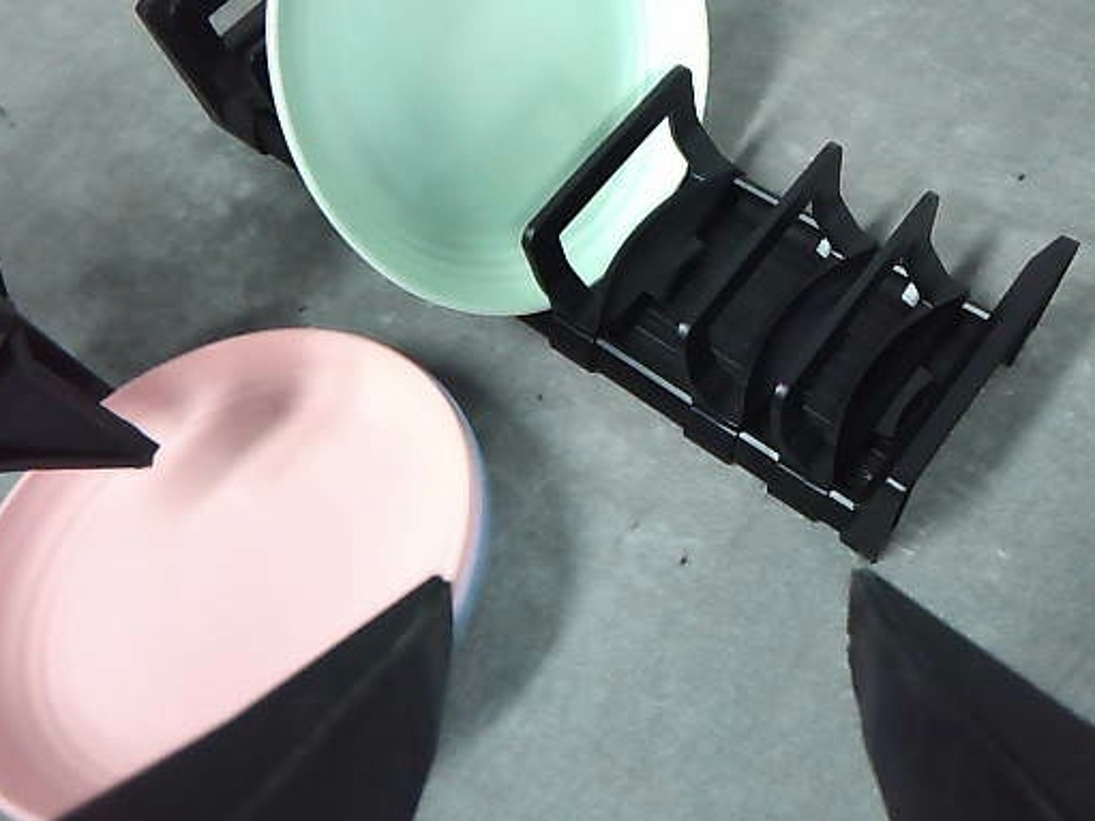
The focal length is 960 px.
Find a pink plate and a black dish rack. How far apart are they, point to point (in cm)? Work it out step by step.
Pink plate: pixel (136, 603), depth ≈ 37.0 cm
Black dish rack: pixel (821, 354), depth ≈ 34.1 cm
Offset across the image ≈ 27.3 cm
Depth offset = 37.0 − 34.1 = 2.9 cm
Total distance = √(offset across the image² + depth offset²) = √(27.3² + 2.9²) = 27.5 cm
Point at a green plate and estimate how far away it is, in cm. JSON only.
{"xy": [472, 18], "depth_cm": 38.9}
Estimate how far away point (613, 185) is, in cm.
44.3
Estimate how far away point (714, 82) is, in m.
0.494
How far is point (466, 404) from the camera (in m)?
0.424
